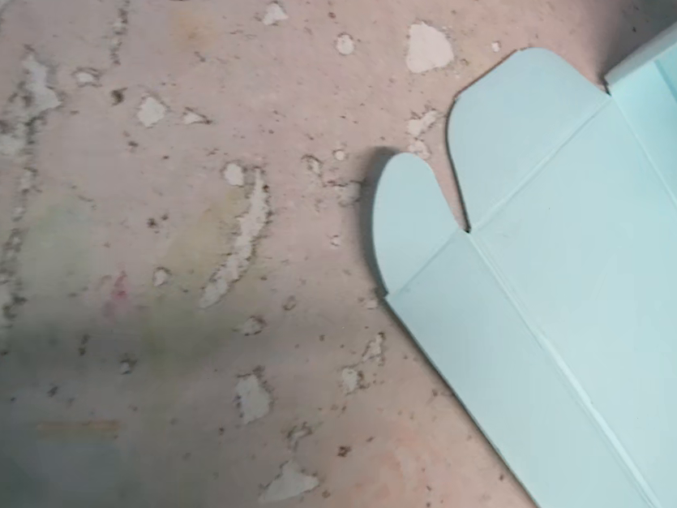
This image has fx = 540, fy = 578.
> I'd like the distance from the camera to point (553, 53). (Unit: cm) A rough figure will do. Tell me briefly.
The range from the camera to point (553, 53) is 22 centimetres.
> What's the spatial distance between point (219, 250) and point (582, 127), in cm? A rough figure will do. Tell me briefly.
Between point (219, 250) and point (582, 127), the distance is 15 centimetres.
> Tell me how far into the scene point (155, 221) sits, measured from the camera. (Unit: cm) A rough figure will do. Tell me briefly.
Along the camera's viewing axis, point (155, 221) is 16 centimetres out.
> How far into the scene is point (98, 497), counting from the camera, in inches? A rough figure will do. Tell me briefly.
The range from the camera to point (98, 497) is 6 inches.
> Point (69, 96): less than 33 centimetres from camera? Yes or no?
yes
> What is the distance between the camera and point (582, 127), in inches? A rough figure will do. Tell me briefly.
The range from the camera to point (582, 127) is 9 inches.
